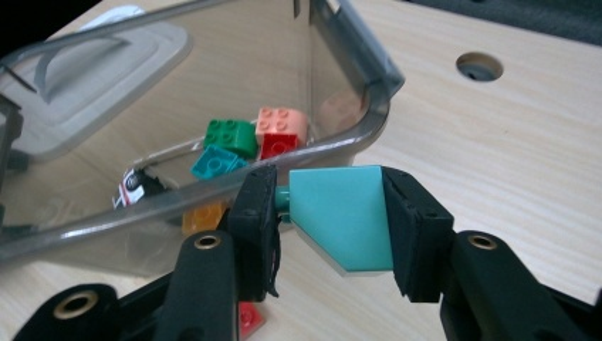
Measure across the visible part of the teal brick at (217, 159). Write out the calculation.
Physical size ≈ 4.2 cm
Opposite edges: (191, 168), (235, 153)
Size in pixels = √((235 - 191)² + (168 - 153)²) = 46 px
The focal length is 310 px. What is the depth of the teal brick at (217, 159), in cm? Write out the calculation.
Depth = focal length · physical size / size in pixels = 310 · 4.2 / 46 = 28.3 cm
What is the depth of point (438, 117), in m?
0.31
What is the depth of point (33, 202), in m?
0.23
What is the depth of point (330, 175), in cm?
9.7
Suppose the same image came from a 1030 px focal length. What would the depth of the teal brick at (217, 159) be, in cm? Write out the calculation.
Depth = focal length · physical size / size in pixels = 1030 · 4.2 / 46 = 94.0 cm
